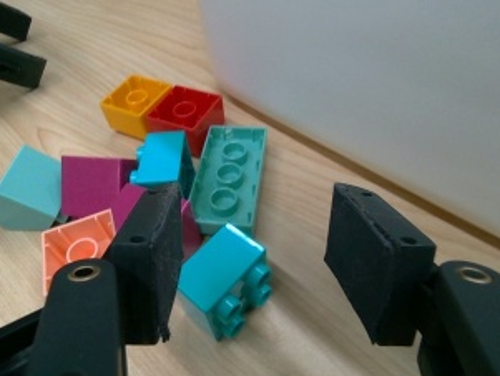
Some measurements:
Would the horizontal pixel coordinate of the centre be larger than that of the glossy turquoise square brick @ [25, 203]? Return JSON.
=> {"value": "yes"}
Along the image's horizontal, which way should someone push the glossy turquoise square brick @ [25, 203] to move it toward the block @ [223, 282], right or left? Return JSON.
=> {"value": "right"}
